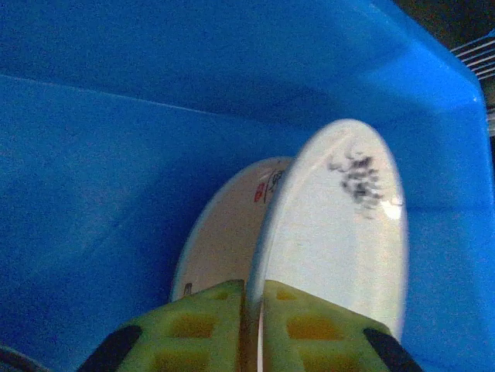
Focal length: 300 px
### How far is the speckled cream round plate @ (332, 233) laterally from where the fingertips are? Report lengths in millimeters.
right 38 millimeters

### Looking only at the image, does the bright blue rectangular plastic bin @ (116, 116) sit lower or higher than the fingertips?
higher

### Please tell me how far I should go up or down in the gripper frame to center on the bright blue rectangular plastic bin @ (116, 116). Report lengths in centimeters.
up 4.1 centimeters

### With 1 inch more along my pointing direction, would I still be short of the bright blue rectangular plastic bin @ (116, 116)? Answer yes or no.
yes

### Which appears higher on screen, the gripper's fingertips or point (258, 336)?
the gripper's fingertips

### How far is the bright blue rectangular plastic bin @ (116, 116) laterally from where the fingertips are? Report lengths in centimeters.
left 5.8 centimeters

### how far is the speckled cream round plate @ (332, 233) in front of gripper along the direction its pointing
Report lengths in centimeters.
5.0 centimeters

